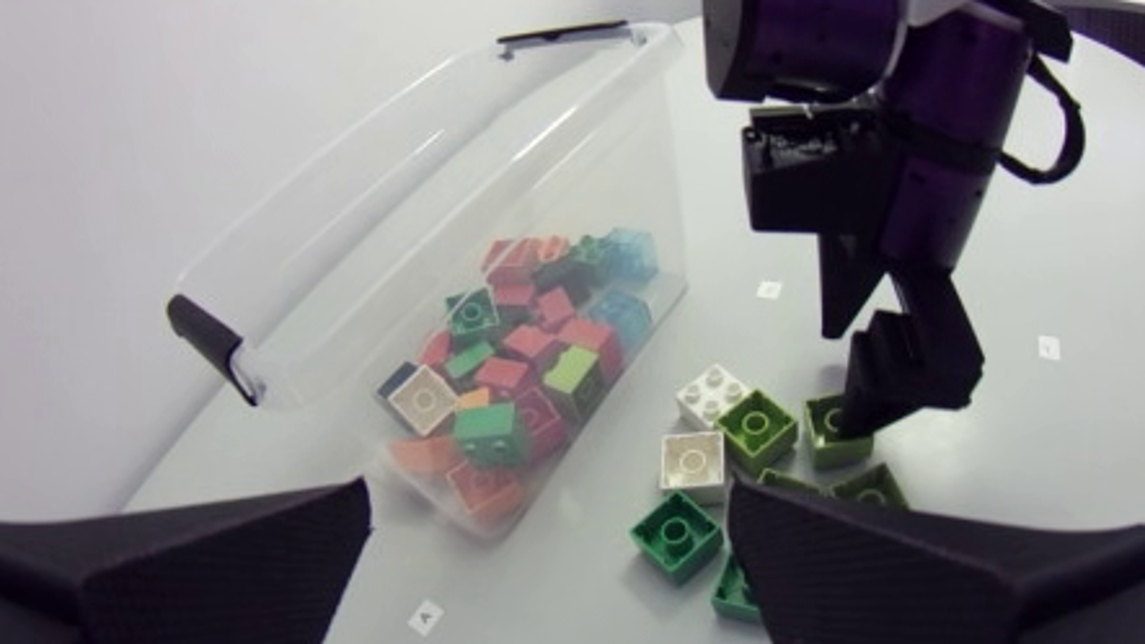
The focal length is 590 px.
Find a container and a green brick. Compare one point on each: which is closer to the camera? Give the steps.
Container: pixel (435, 296), depth ≈ 21.8 cm
Green brick: pixel (678, 534), depth ≈ 26.7 cm
Comparison: 21.8 < 26.7
Answer: container
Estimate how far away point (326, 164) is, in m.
0.340
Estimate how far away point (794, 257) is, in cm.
38.5
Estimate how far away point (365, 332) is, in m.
0.185
